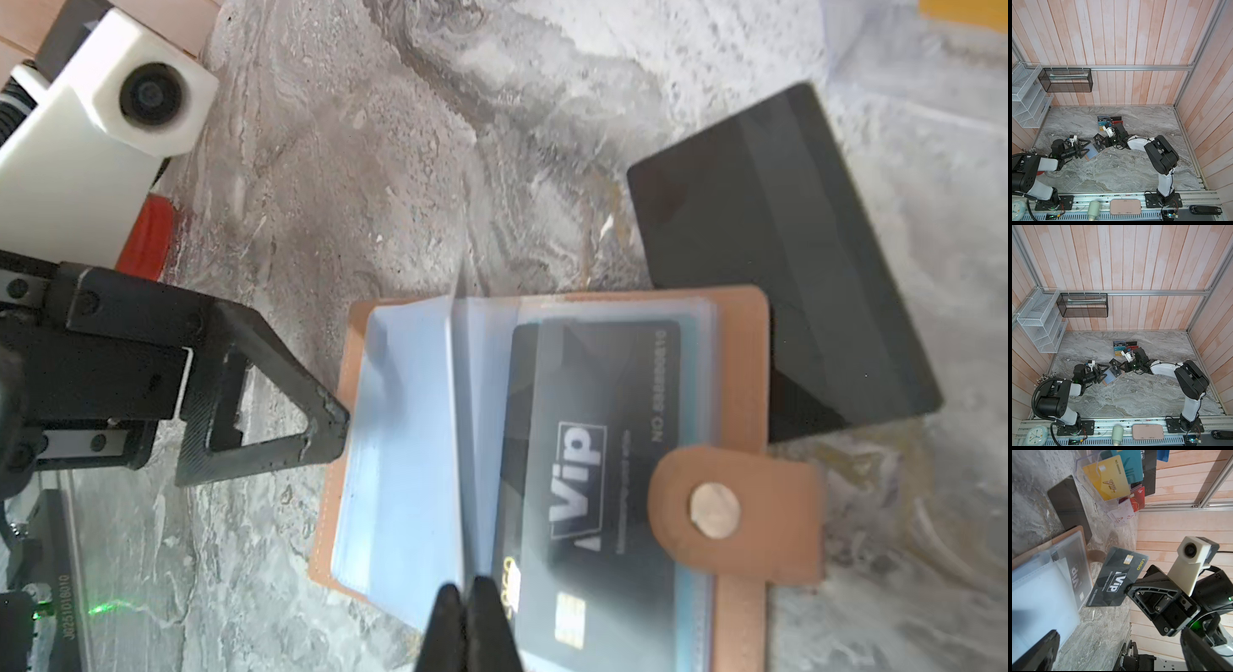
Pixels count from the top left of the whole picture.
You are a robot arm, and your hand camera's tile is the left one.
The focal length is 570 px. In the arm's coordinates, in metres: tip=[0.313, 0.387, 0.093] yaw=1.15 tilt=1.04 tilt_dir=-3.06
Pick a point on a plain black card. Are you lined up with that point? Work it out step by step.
Plain black card: pixel (787, 256)
Where the gripper would land, going straight down: (625, 586)
Offset right in the image ~ 0.051 m
Offset up in the image ~ 0.073 m
Image right, in the arm's axes = (cos(yaw), sin(yaw)) = (cos(1.15), sin(1.15)) = (0.408, 0.913)
Image up, in the arm's axes = (-sin(yaw), cos(yaw)) = (-0.913, 0.408)
Move = offset right * image right + offset up * image up = 0.051 * (0.408, 0.913) + 0.073 * (-0.913, 0.408) = (-0.046, 0.076) m
Goal = tip + move = (0.313, 0.387) + (-0.046, 0.076) = (0.267, 0.463) m
Distance to move = sqrt((-0.046)**2 + 0.076**2) = 0.089 m
Lined up (within 0.02 m)? 0.089 >= 0.02, so no
